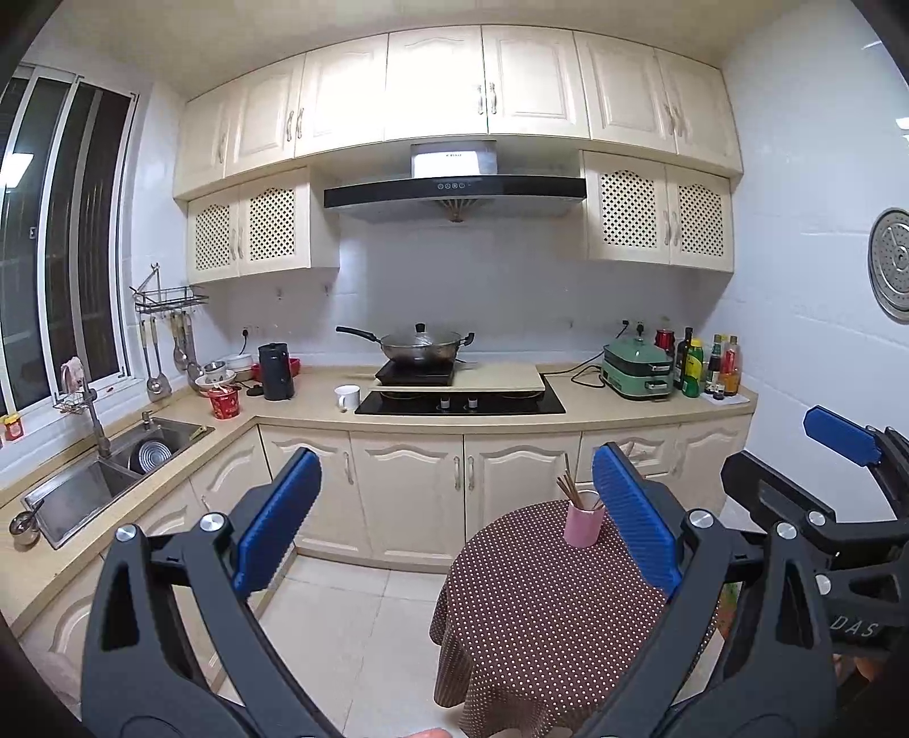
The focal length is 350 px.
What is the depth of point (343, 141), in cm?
107.7
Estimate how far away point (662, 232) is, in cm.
117.7
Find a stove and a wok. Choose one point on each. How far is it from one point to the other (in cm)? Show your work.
Stove: at (380, 401), depth ≈ 132.6 cm
Wok: at (418, 347), depth ≈ 128.7 cm
Gap across the image ≈ 25.9 cm
Depth gap = 132.6 - 128.7 = 3.9 cm
Total distance = √(gap across the image² + depth gap²) = √(25.9² + 3.9²) = 26.2 cm
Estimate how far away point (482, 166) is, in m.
1.119
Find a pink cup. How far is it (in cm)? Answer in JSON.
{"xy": [582, 524], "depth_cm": 63.1}
